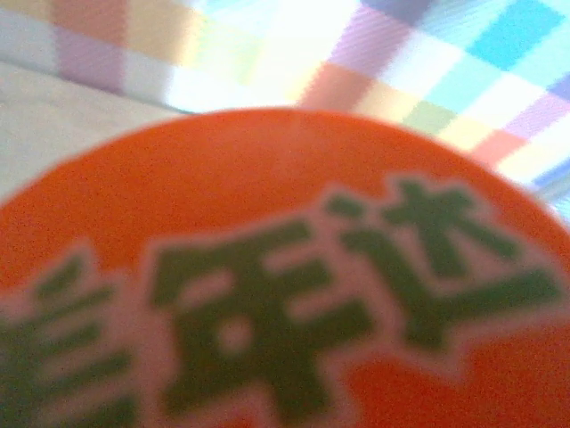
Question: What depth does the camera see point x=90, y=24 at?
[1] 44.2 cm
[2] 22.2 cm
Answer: [1] 44.2 cm

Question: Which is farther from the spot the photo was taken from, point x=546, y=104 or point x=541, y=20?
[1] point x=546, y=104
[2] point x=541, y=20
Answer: [1] point x=546, y=104

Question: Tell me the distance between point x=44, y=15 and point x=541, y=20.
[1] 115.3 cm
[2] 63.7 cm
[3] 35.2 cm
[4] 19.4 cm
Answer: [2] 63.7 cm

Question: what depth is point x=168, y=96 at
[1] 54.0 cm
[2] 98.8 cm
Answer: [1] 54.0 cm

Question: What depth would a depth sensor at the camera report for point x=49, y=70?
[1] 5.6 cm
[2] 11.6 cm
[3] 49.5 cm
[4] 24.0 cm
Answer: [3] 49.5 cm

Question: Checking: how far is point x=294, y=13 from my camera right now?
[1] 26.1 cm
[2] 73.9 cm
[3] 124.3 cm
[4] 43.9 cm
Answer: [4] 43.9 cm

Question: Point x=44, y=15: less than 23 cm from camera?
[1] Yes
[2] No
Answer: [2] No

